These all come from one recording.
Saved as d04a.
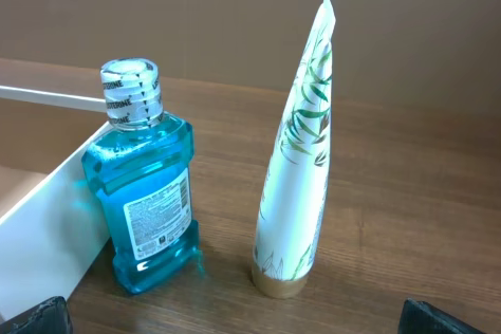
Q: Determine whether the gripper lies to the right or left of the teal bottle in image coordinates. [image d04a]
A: right
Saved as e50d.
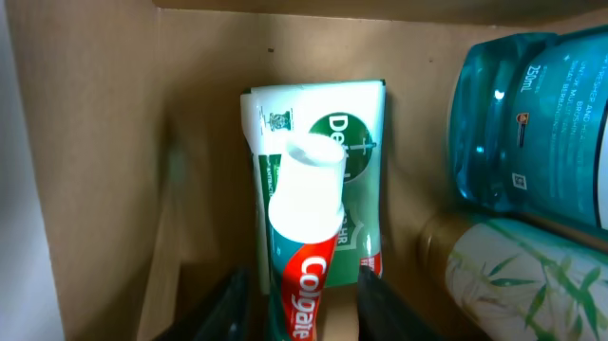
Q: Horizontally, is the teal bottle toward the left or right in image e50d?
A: right
